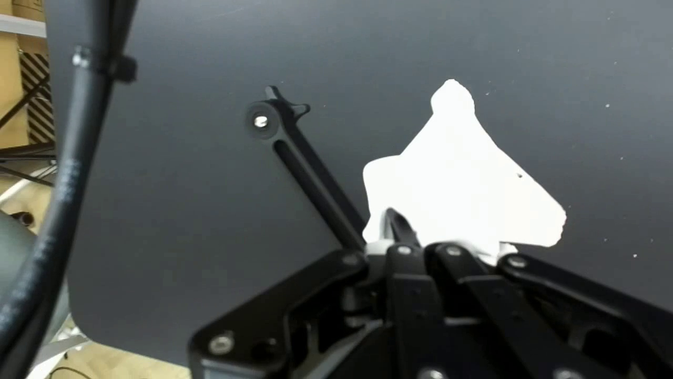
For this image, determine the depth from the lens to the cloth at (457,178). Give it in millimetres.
It's about 184 mm away.
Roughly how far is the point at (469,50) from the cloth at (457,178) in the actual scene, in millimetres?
Close to 294 mm.
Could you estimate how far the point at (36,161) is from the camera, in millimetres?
1411 mm, roughly.
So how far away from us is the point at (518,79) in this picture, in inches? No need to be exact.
The point at (518,79) sits about 17 in away.
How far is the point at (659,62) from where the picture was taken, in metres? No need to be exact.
I'd estimate 0.39 m.
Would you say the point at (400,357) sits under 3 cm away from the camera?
No.
